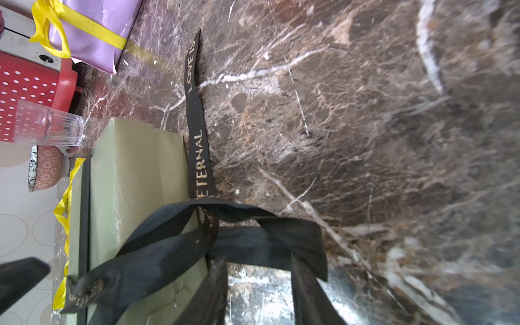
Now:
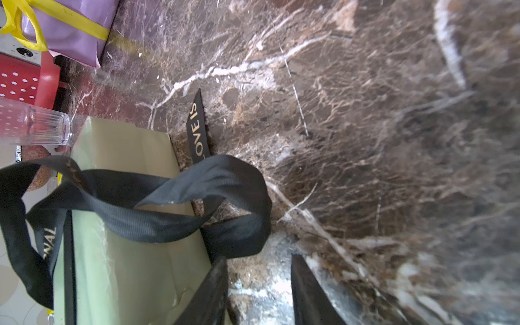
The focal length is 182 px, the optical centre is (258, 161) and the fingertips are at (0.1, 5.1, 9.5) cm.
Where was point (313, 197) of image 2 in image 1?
[312, 190]
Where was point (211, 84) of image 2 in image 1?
[221, 89]
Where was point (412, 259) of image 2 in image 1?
[400, 243]
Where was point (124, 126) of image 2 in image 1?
[143, 126]
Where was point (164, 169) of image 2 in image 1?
[175, 168]
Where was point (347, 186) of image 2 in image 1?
[343, 179]
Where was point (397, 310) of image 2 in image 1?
[387, 290]
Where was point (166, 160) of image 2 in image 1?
[177, 159]
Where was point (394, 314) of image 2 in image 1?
[384, 294]
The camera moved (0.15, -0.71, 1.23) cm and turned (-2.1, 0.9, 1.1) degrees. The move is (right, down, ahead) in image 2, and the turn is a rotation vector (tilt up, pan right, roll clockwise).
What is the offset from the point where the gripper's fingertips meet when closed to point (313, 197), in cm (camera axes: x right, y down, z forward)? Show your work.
In image 1: (312, 190)
Lens distortion: small
Corrected for the turn = (312, 190) rotated by (2.1, -0.9, -1.1) degrees = (309, 182)
Disparity in y = 182 - 197 = -15 px
Pixels from centre = 182 - 161 = 21 px
Depth = (focal length * move down - pixels from centre * move ahead) / disparity = (182 * (-0.71) - 21 * 1.23) / (-15) = (-129.22 - 25.83) / (-15) = -155.05 / (-15) = 10.3 cm
Right of the camera = (x - centre x) * depth / focal length = (313 - 258) * 10.3 / 182 = 3.1 cm
Down from the camera = (y - centre y) * depth / focal length = (197 - 161) * 10.3 / 182 = 2.0 cm
Offset = (right, down, depth) - fingertips = (3.1, 2.0, 10.3) - (0.1, 5.1, 9.5) = (3.0, -3.1, 0.8) cm
Between the fingers? no
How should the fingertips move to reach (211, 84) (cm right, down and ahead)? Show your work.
In image 1: (221, 89)
Lens distortion: small
Corrected for the turn = (221, 89) rotated by (2.1, -0.9, -1.1) degrees = (216, 82)
Disparity in x = 216 - 211 = 5 px, too small to triangulate
Depth: about 15.3 cm
Right of the camera: about -4.0 cm
Down from the camera: about -6.0 cm
Offset = (right, down, depth) - fingertips = (-4.0, -6.0, 15.3) - (0.1, 5.1, 9.5) = (-4.1, -11.1, 5.8) cm
Between the fingers? no
